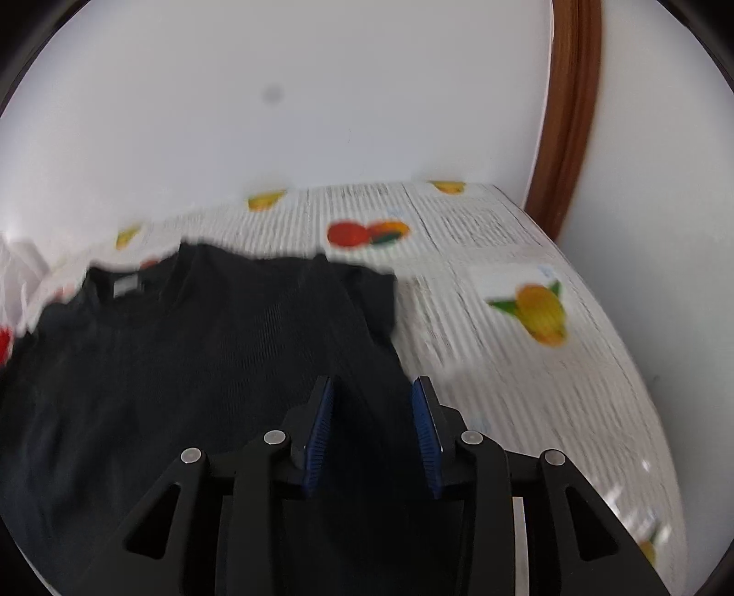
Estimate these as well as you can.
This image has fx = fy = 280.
> Which one's nearer, the spot at 171,413 or the spot at 349,123?
The spot at 171,413.
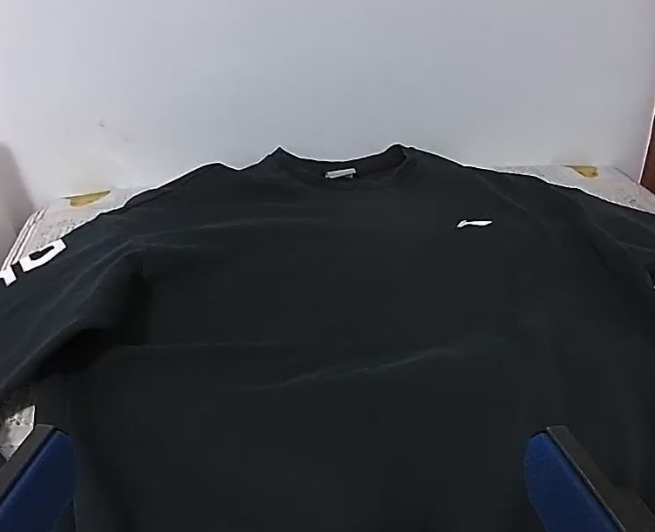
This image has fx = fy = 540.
> Which one's nearer, the spot at 114,486 or the spot at 107,36?
The spot at 114,486.
